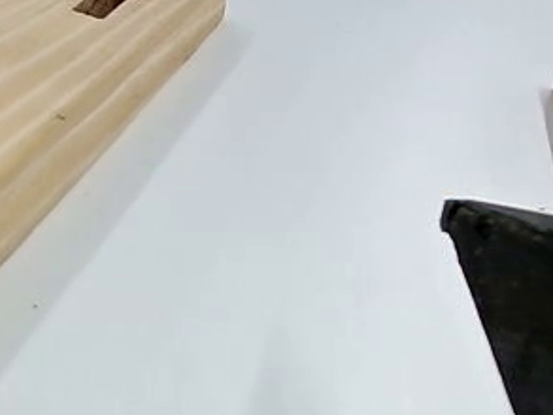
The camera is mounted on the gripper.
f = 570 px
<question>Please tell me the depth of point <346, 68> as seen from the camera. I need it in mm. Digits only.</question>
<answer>248</answer>
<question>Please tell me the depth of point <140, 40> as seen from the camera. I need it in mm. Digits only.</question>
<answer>190</answer>
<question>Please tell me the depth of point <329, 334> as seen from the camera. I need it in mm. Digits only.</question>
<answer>158</answer>
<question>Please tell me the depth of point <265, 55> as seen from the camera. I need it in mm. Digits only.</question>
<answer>246</answer>
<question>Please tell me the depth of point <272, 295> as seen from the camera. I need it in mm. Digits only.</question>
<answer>163</answer>
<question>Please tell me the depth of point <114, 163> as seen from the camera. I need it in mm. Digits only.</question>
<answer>185</answer>
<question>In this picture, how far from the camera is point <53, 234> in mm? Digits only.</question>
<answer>160</answer>
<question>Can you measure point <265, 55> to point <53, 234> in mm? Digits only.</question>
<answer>128</answer>
